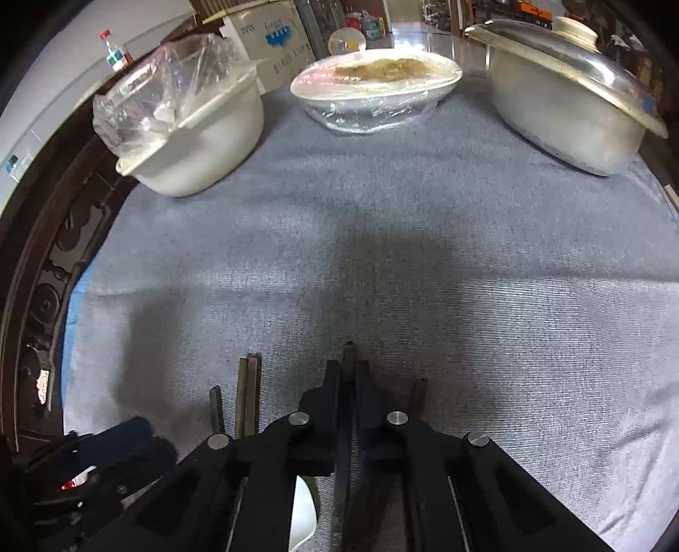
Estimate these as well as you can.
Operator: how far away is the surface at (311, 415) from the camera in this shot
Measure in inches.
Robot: approximately 3.3 in
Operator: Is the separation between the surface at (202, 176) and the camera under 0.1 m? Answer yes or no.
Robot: no
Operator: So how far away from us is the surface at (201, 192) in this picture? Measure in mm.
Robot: approximately 222 mm
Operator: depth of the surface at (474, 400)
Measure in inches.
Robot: approximately 4.3 in
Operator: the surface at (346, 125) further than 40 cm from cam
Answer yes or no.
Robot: no
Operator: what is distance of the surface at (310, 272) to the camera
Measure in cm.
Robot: approximately 15.5 cm
